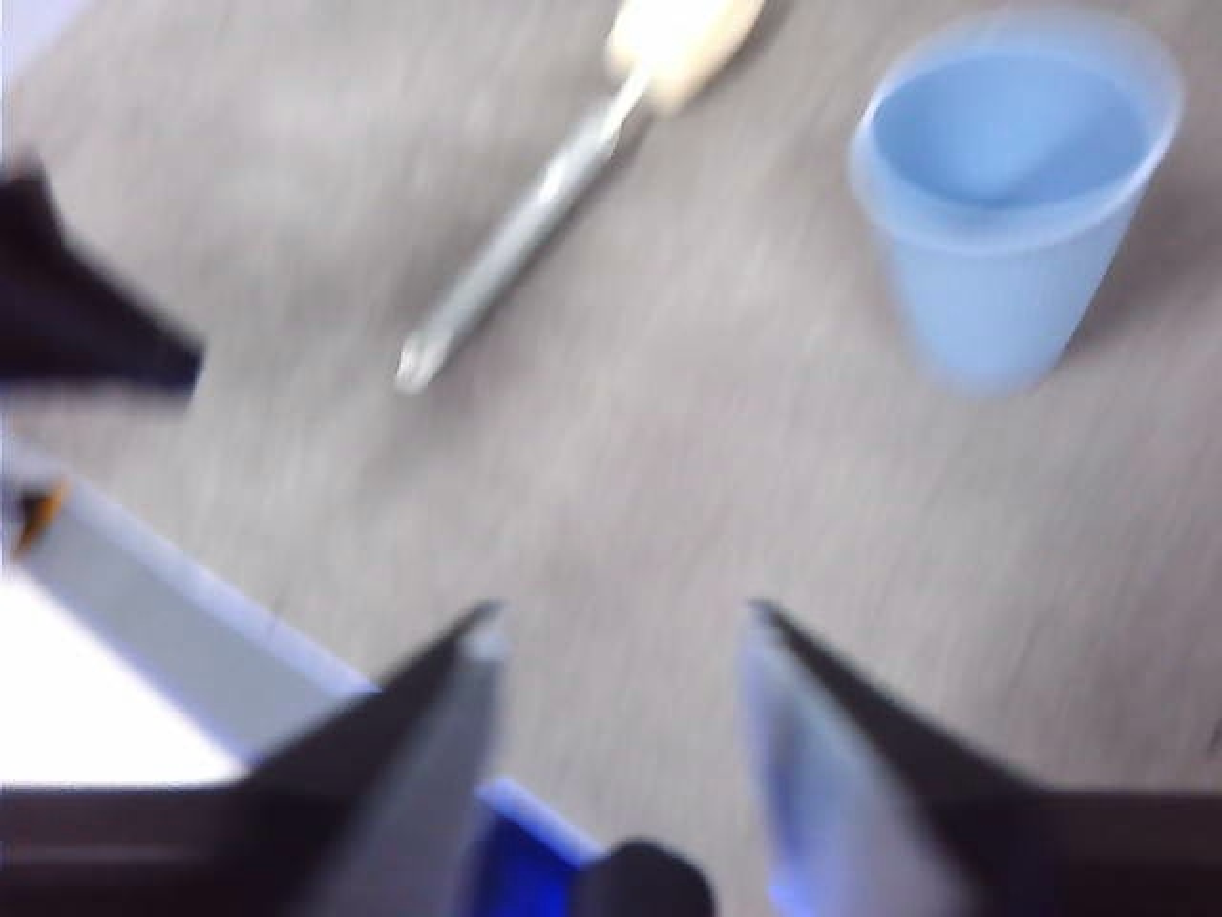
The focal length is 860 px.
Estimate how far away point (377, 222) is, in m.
0.473
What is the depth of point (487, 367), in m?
0.405
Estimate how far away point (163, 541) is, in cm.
41.7
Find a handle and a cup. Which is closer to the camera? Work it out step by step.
Handle: pixel (592, 144), depth ≈ 43.0 cm
Cup: pixel (1007, 151), depth ≈ 30.0 cm
Comparison: 30.0 < 43.0
Answer: cup
